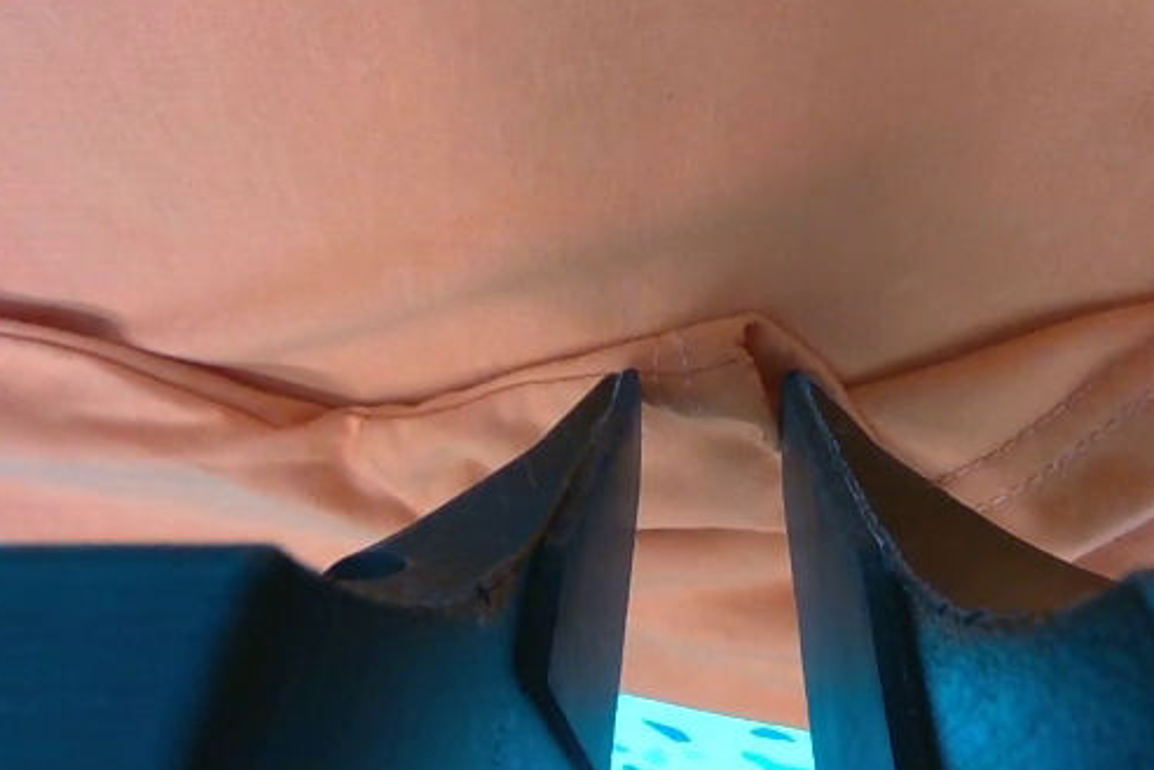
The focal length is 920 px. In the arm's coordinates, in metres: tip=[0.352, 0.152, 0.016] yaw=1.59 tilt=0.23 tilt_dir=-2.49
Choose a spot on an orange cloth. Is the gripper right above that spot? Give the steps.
Orange cloth: at (429, 66)
Going straight down, the gripper lands at: (707, 396)
Error right in the image: about -0.038 m
Error up in the image: about 0.053 m
Image right, in the arm's axes = (cos(yaw), sin(yaw)) = (cos(1.59), sin(1.59)) = (-0.019, 1.000)
Image up, in the arm's axes = (-sin(yaw), cos(yaw)) = (-1.000, -0.019)
Move = error right * image right + error up * image up = -0.038 * (-0.019, 1.000) + 0.053 * (-1.000, -0.019) = (-0.052, -0.039) m
New position = tip + move = (0.352, 0.152) + (-0.052, -0.039) = (0.300, 0.113) m
Distance to move = sqrt((-0.052)^2 + (-0.039)^2) = 0.065 m
Lined up (within 0.02 m)? 0.065 >= 0.02, so no
